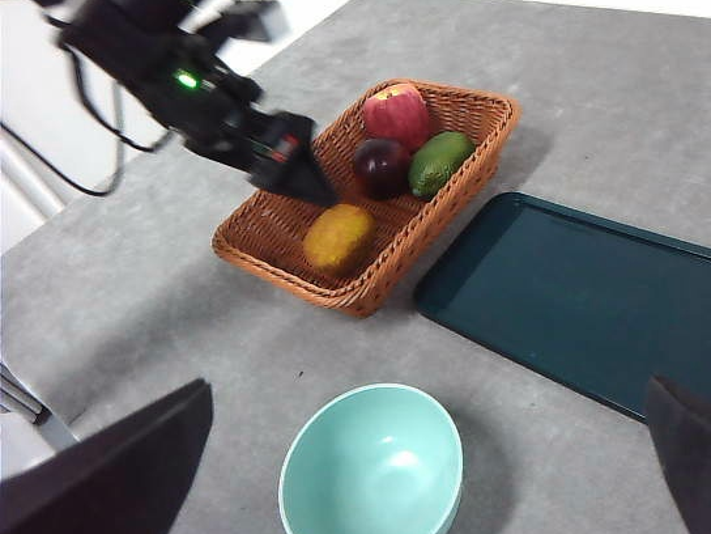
Question: Which horizontal direction in the frame leads the green oval fruit at (x=442, y=155) to the brown woven wicker basket at (x=259, y=237)?
Answer: Left.

Question: Looking at the frame, which way is the red apple-like fruit at (x=396, y=113) from the brown woven wicker basket at (x=259, y=237), up or down?
Answer: Up.

Question: Looking at the frame, which way is the green oval fruit at (x=442, y=155) from the brown woven wicker basket at (x=259, y=237), up or down?
Answer: Up.

Question: Compared with the brown woven wicker basket at (x=259, y=237), is the red apple-like fruit at (x=396, y=113) further right or left in the photo?
Answer: Right.

